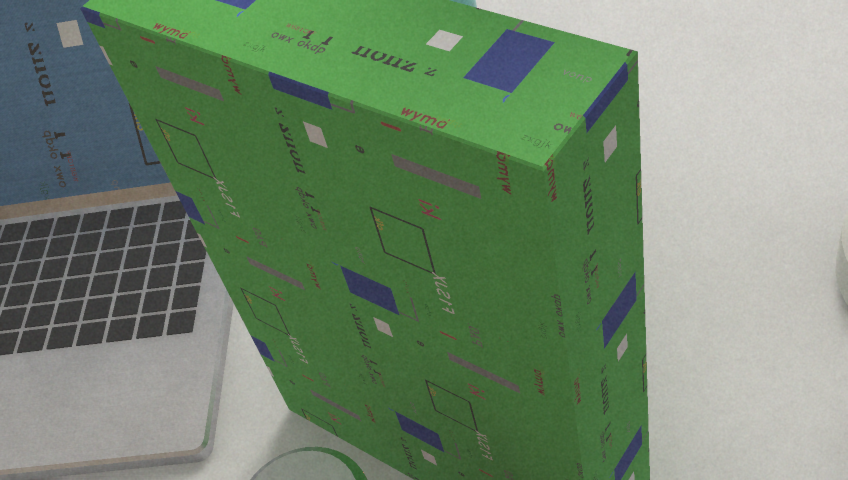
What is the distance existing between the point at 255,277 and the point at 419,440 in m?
0.110

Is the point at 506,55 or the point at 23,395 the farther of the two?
the point at 23,395

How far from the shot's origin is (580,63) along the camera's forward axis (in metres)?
0.300

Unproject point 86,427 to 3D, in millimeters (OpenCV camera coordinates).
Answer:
(-189, 105, 575)

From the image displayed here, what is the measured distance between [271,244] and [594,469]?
15.9 cm

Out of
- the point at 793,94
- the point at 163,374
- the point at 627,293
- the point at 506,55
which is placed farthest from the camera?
the point at 793,94

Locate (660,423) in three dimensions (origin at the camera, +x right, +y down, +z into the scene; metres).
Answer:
(0.122, 0.094, 0.527)

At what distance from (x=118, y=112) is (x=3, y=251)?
12.1 centimetres

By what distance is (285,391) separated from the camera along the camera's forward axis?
1.811ft

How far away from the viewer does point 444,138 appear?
0.957ft

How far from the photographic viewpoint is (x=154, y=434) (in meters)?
0.564

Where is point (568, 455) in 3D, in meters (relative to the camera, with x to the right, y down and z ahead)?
(0.056, 0.083, 0.396)

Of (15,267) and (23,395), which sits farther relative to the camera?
(15,267)

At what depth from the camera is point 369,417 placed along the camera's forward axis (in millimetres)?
502

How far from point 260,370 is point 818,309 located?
0.313 metres

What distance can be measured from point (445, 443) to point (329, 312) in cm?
8.5

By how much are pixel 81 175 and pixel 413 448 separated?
12.94 inches

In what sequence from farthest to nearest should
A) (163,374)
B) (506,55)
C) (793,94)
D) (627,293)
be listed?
1. (793,94)
2. (163,374)
3. (627,293)
4. (506,55)

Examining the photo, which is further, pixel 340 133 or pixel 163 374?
pixel 163 374

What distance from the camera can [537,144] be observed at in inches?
11.07

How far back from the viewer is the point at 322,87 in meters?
0.314

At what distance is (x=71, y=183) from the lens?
69.0 centimetres

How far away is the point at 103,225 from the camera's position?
68.1 cm
